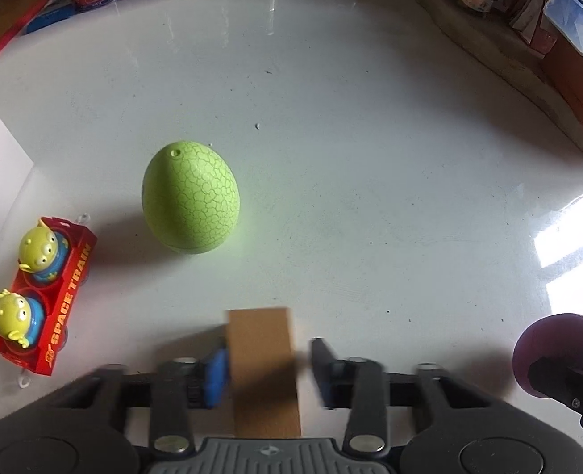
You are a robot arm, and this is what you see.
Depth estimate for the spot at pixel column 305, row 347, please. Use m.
0.161 m
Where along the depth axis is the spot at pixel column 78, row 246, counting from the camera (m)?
0.152 m
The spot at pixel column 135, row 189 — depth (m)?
0.193 m
